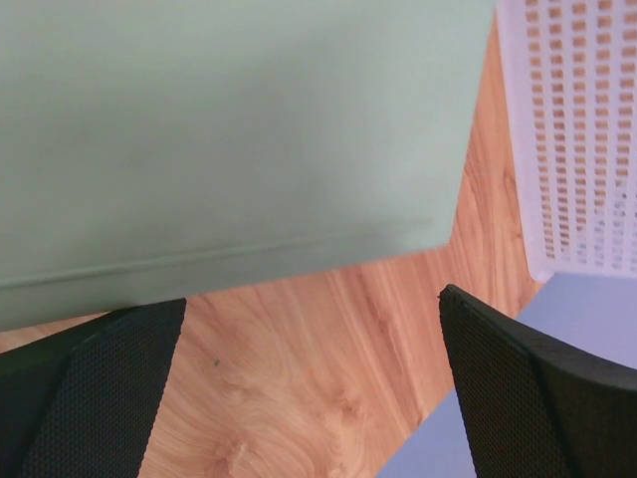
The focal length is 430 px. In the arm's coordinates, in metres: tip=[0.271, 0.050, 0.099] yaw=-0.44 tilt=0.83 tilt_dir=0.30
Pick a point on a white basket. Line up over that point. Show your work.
White basket: pixel (628, 70)
Going straight down, the gripper lands at: (209, 230)
Offset right in the image: about 0.259 m
Offset up in the image: about 0.078 m
Image right, in the arm's axes = (cos(yaw), sin(yaw)) = (cos(-0.44), sin(-0.44)) = (0.905, -0.426)
Image up, in the arm's axes = (-sin(yaw), cos(yaw)) = (0.426, 0.905)
Move = offset right * image right + offset up * image up = 0.259 * (0.905, -0.426) + 0.078 * (0.426, 0.905) = (0.268, -0.040) m
Goal = tip + move = (0.271, 0.050) + (0.268, -0.040) = (0.539, 0.010) m
Distance to move = sqrt(0.268^2 + (-0.040)^2) = 0.271 m
Lined up before moving (within 0.02 m)? 0.271 >= 0.02, so no
